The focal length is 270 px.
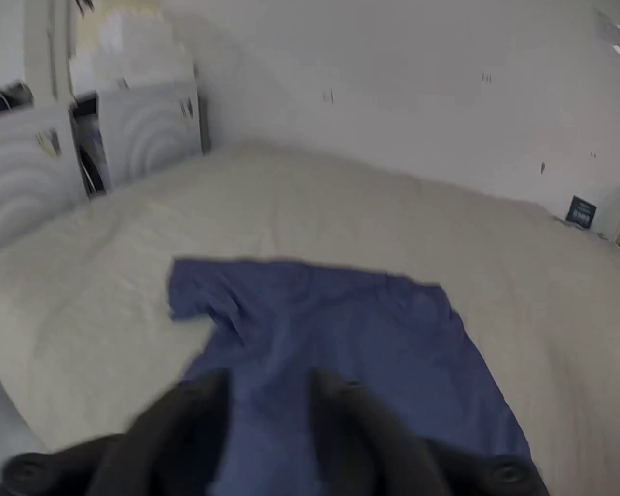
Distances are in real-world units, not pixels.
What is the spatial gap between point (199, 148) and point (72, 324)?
1.12 meters

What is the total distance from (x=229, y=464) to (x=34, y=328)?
1.156 ft

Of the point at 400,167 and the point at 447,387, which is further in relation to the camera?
the point at 400,167

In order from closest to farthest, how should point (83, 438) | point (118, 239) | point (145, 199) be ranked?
point (83, 438) < point (118, 239) < point (145, 199)

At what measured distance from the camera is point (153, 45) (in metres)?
0.79

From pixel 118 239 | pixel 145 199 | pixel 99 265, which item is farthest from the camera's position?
pixel 145 199

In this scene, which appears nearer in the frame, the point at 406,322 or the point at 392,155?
the point at 406,322

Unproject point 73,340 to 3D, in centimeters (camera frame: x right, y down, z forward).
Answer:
(-31.5, 12.8, 26.0)

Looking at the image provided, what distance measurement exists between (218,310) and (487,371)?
375 millimetres

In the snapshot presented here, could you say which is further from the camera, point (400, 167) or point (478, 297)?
point (400, 167)

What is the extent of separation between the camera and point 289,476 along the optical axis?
192 mm

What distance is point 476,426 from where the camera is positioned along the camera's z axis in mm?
237

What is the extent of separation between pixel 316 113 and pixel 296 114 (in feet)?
0.32

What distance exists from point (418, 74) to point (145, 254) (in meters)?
1.11

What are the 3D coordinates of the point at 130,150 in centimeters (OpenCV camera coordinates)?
(-63.9, -36.1, 80.2)

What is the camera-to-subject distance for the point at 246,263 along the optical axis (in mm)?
441

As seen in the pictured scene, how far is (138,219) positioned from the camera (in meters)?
0.53

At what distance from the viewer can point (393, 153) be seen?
3.567 feet

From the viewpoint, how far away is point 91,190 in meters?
0.73

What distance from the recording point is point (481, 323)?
1.215ft

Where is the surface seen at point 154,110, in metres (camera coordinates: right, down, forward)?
(-0.588, -0.547, 0.863)

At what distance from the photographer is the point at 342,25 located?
871mm

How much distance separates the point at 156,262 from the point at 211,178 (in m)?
0.43
